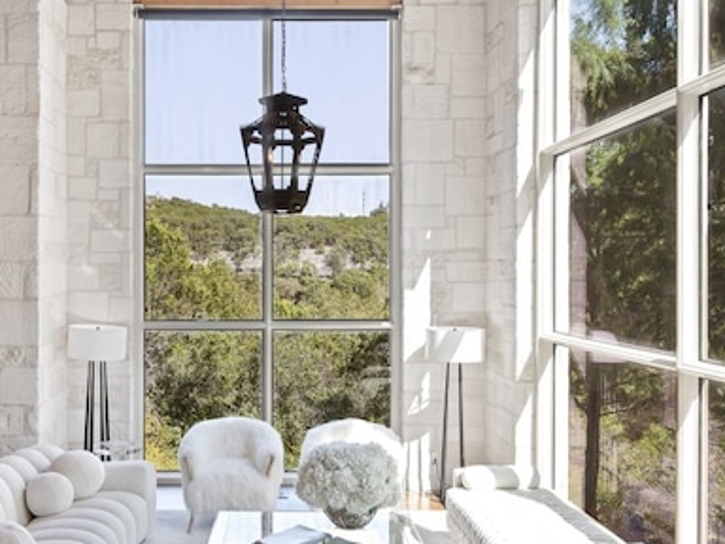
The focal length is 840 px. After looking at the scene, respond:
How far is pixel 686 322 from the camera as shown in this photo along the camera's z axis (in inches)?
160

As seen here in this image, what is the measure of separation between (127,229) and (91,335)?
1109mm

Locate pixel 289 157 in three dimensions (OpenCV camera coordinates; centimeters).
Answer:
(-33, -51, 379)

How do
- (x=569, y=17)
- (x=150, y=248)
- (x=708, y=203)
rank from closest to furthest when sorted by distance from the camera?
1. (x=708, y=203)
2. (x=569, y=17)
3. (x=150, y=248)

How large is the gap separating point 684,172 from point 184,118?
4432mm

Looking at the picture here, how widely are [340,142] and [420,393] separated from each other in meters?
2.26

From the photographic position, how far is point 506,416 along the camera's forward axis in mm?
6438

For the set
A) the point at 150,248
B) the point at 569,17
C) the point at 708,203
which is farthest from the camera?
the point at 150,248

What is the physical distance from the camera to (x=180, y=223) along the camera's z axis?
718 centimetres

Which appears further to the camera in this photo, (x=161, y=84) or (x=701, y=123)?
(x=161, y=84)

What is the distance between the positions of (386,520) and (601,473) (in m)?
1.39

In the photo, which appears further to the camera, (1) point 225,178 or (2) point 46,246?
(1) point 225,178

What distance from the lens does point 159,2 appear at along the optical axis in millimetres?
7105

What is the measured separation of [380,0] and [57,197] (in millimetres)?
3163

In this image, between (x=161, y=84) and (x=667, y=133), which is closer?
(x=667, y=133)

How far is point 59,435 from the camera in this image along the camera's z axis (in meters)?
6.48

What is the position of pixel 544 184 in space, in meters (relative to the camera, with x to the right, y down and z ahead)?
(1.28, -0.62, 6.22)

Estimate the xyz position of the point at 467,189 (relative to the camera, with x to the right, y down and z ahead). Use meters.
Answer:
(0.86, -0.68, 7.21)

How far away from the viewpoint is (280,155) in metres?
3.68

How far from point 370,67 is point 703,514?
4730 millimetres

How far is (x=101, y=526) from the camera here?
4468mm

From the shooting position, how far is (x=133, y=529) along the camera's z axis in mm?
4911

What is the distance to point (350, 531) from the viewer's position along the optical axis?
4.41 metres
